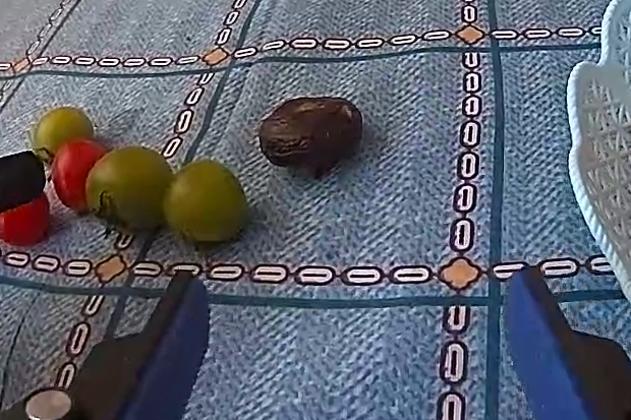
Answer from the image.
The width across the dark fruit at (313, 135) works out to 3.6 centimeters.
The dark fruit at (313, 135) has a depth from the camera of 22.2 centimeters.
